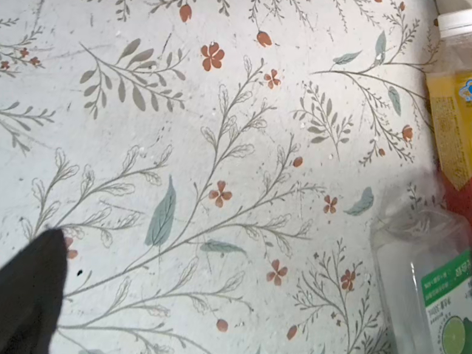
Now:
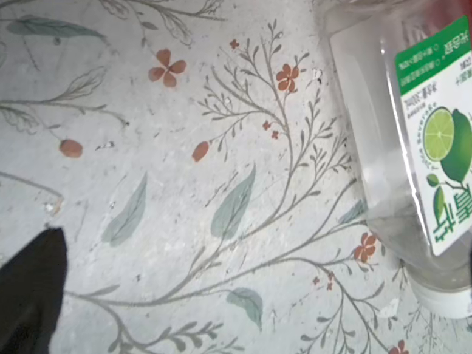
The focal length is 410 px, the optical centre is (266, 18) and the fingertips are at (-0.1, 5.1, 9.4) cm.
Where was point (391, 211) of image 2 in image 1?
out of view
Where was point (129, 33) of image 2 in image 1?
[258, 249]
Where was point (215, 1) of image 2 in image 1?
[306, 226]
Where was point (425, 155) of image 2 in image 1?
[444, 353]
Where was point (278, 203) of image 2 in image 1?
out of view
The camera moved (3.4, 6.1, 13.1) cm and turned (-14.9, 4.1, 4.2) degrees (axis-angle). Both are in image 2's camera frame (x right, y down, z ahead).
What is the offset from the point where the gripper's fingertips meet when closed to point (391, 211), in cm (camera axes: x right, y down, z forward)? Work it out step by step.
In image 1: out of view, so can't triangulate
Depth ≈ 19.0 cm
Right of the camera ≈ 5.8 cm
Down from the camera ≈ 8.4 cm
From the fingertips = (right, down, depth) − fingertips = (5.8, 8.4, 19.0) − (-0.1, 5.1, 9.4) = (5.9, 3.3, 9.6) cm
Between the fingers? no
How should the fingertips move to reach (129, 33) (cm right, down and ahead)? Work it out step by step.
In image 1: (258, 249)
Lens distortion: small
With the camera's turn undone = (258, 249) rotated by (14.9, -4.1, -4.2) degrees = (242, 125)
Shift in x = 242 − 129 = 113 px
Pixels from centre = 242 − 266 = -24 px
Depth = (focal length × move right − pixels from centre × move ahead) / shift = (410 × 3.4 − (-24) × 13.1) / 113 = (1394 − (-314.4)) / 113 = 1708.4 / 113 = 15.1 cm
Right of the camera = (x − centre x) × depth / focal length = (129 − 266) × 15.1 / 410 = -5.0 cm
Down from the camera = (y − centre y) × depth / focal length = (33 − 18) × 15.1 / 410 = 0.6 cm
From the fingertips = (right, down, depth) − fingertips = (-5.0, 0.6, 15.1) − (-0.1, 5.1, 9.4) = (-4.9, -4.5, 5.7) cm
Between the fingers? no
